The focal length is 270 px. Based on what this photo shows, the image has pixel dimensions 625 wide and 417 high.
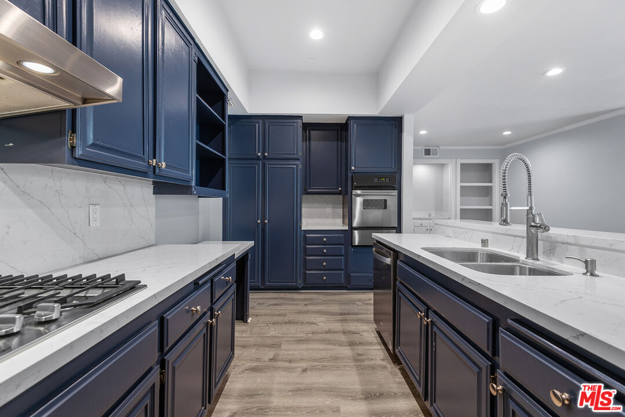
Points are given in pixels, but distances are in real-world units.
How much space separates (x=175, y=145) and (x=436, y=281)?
1720 millimetres

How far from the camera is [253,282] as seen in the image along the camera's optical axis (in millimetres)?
3600

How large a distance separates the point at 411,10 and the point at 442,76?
2.06ft

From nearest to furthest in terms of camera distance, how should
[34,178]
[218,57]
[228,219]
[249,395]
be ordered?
[34,178] → [249,395] → [218,57] → [228,219]

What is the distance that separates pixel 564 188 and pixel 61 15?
693cm

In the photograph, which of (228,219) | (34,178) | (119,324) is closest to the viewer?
(119,324)

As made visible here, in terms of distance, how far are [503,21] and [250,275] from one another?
137 inches

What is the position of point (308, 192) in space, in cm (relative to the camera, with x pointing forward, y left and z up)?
(387, 6, 23)

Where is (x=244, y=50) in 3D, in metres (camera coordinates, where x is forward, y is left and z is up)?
(3.05, 0.77, 1.81)

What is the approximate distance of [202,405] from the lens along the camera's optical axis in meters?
1.31

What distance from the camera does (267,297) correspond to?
345 centimetres

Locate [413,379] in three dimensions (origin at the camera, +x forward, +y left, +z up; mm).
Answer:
(1614, -608, -1036)

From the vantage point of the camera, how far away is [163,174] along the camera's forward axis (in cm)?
155

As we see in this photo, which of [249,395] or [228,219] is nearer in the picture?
[249,395]

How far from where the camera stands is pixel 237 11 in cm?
242

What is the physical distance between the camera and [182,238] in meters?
2.44

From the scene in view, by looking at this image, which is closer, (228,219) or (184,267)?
(184,267)

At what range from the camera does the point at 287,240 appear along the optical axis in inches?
142

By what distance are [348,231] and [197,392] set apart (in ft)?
8.89

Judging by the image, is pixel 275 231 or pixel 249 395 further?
pixel 275 231

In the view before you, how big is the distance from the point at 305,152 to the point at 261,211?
1.09 m

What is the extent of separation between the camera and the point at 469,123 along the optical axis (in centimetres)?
478

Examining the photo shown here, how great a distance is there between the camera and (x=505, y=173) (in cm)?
154
